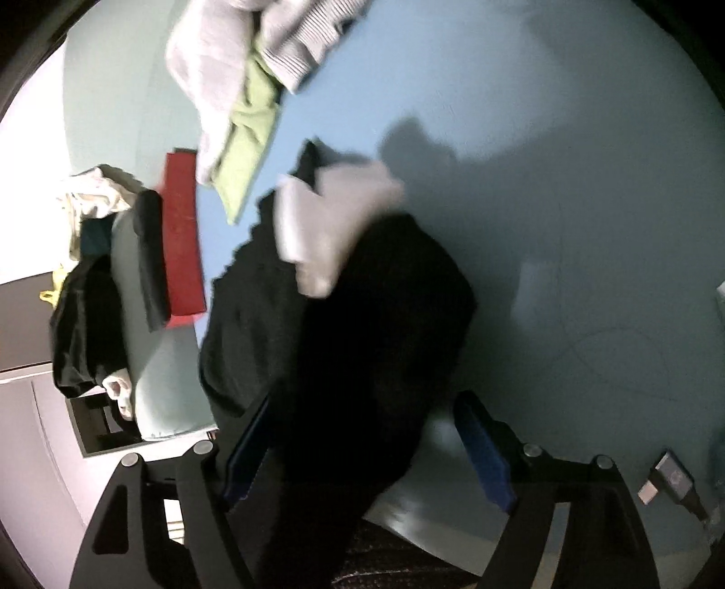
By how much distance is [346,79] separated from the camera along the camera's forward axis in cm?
13.4

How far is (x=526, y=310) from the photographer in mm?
91

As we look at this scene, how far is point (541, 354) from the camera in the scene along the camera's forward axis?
0.09 metres

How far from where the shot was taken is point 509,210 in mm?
89

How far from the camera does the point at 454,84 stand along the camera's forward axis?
3.48 inches

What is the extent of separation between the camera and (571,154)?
6.5 centimetres

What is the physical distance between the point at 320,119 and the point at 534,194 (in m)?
0.15

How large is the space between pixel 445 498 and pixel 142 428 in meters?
0.73

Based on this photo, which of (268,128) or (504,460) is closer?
(504,460)

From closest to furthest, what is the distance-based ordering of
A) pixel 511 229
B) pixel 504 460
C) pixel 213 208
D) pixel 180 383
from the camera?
pixel 504 460 → pixel 511 229 → pixel 213 208 → pixel 180 383

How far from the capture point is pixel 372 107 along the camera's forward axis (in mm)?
125

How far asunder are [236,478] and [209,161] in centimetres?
36.3

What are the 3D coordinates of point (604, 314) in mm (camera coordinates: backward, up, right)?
(-69, 0, 80)

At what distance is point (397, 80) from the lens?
0.11 m

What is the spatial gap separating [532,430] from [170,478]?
0.13 meters

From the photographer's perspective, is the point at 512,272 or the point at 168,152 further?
the point at 168,152

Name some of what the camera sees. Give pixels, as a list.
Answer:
- black garment (371, 325)
- cable plug (671, 485)
- white sock (326, 226)

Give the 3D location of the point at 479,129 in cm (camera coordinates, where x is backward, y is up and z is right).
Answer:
(-8.8, 7.4, 4.6)
